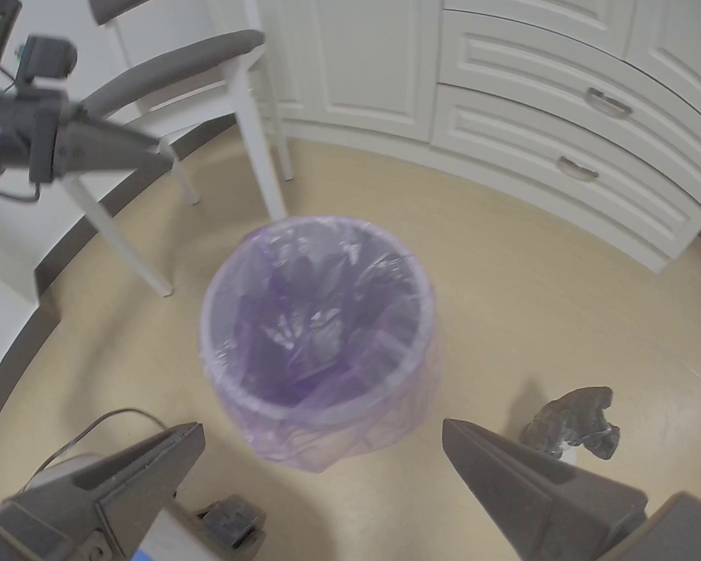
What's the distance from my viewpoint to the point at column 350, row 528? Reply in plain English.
Around 290 mm.
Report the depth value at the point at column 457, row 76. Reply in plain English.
It's roughly 521 mm from the lens.
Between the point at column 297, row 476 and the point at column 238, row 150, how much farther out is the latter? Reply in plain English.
It's 611 mm deeper.
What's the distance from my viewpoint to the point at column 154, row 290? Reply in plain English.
About 559 mm.
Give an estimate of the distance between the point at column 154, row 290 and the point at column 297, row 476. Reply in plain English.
Close to 560 mm.
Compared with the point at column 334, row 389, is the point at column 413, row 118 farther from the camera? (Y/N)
Y
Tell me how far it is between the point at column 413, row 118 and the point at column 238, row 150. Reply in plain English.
My estimate is 693 mm.
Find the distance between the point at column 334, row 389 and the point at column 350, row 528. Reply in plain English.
297 mm
